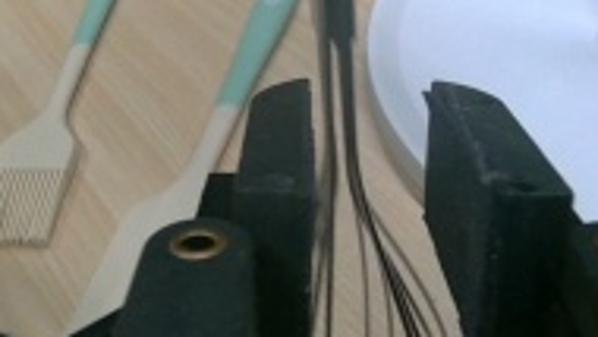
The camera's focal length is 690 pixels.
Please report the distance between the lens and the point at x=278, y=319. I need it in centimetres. around 8.0 centimetres
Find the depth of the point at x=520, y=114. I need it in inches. around 9.9 inches
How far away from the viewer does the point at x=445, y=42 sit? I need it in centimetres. around 27.6 centimetres
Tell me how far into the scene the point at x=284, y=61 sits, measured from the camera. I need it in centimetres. around 29.1 centimetres
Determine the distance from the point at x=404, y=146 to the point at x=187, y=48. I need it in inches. around 4.4 inches
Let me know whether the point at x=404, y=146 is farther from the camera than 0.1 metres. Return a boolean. true
